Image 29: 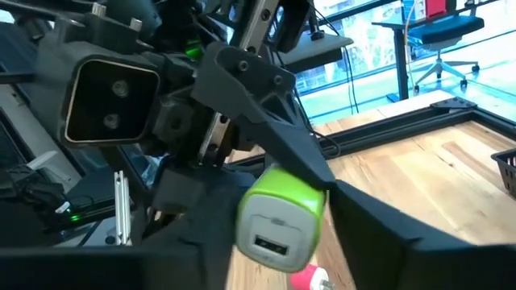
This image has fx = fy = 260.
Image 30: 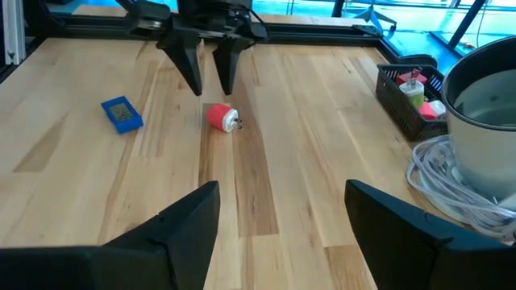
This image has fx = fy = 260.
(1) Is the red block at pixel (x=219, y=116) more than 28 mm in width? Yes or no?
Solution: yes
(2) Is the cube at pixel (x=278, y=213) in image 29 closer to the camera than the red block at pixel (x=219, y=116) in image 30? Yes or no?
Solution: yes
